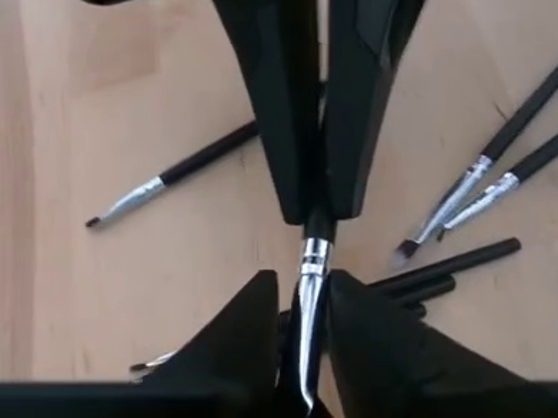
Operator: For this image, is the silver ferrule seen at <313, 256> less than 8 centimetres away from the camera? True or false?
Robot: False
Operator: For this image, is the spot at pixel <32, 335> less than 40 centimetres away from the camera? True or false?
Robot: True
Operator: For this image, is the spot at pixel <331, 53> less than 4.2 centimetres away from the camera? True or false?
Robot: False
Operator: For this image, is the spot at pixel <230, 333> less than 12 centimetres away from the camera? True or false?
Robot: True
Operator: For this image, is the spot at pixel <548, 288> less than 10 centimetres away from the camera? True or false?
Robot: False
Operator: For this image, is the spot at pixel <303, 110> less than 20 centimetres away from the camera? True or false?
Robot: True
